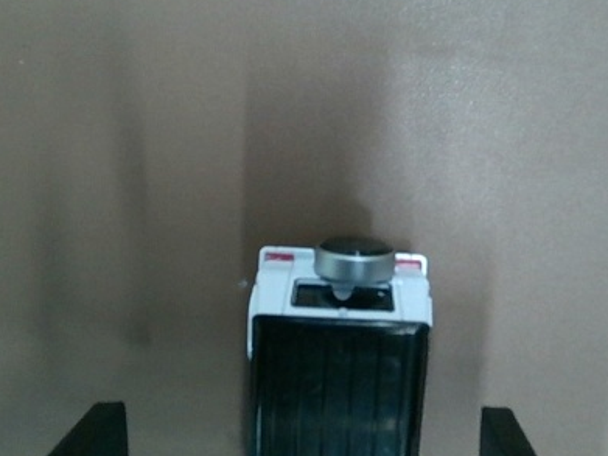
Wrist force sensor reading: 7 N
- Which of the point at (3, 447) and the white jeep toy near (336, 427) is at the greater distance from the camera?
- It's the point at (3, 447).
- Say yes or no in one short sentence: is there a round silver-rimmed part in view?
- Yes, there is a round silver-rimmed part in view.
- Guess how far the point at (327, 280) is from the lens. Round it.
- 16 cm or so.
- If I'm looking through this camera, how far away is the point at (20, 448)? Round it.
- I'd estimate 21 cm.
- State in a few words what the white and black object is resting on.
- On a brownish surface
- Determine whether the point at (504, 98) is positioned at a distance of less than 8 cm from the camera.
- No
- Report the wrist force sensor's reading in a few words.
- 7 N
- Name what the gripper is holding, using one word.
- Nothing
